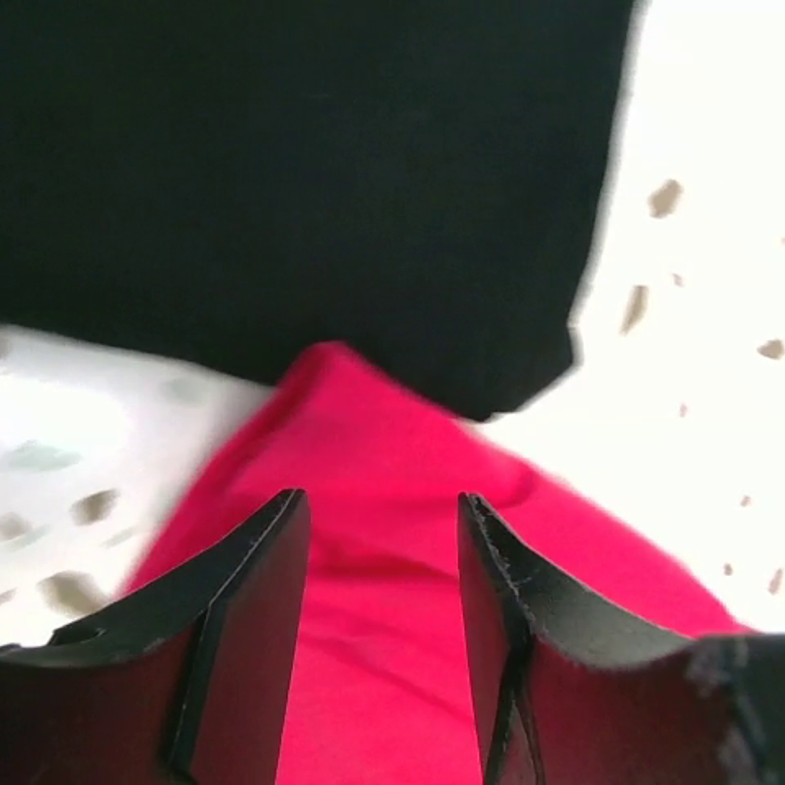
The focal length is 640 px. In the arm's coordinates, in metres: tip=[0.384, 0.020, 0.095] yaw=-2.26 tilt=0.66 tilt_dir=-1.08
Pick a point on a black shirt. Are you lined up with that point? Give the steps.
Black shirt: at (242, 179)
Where the gripper would land if it went straight down: (332, 428)
Error right in the picture ~ -0.025 m
Error up in the picture ~ 0.077 m
Picture right, in the arm's axes = (cos(yaw), sin(yaw)) = (cos(-2.26), sin(-2.26)) = (-0.636, -0.772)
Picture up, in the arm's axes = (-sin(yaw), cos(yaw)) = (0.772, -0.636)
Move = error right * picture right + error up * picture up = -0.025 * (-0.636, -0.772) + 0.077 * (0.772, -0.636) = (0.075, -0.030) m
Goal = tip + move = (0.384, 0.020) + (0.075, -0.030) = (0.459, -0.010) m
Length of the move = sqrt(0.075**2 + (-0.030)**2) = 0.081 m
Lined up (within 0.02 m)? 0.081 >= 0.02, so no
